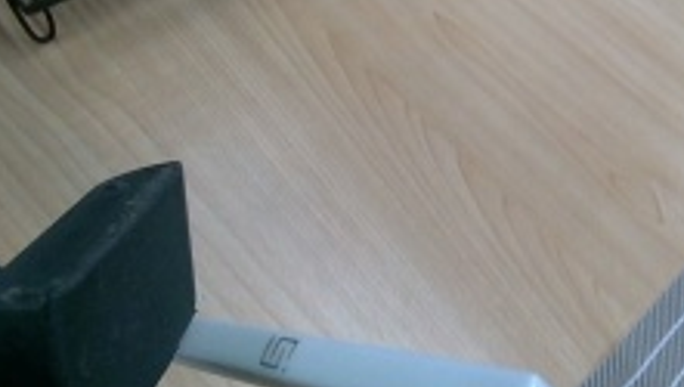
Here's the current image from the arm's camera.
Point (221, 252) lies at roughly 28 cm from the camera.
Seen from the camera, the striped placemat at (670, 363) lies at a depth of 26 cm.
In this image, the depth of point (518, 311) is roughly 27 cm.
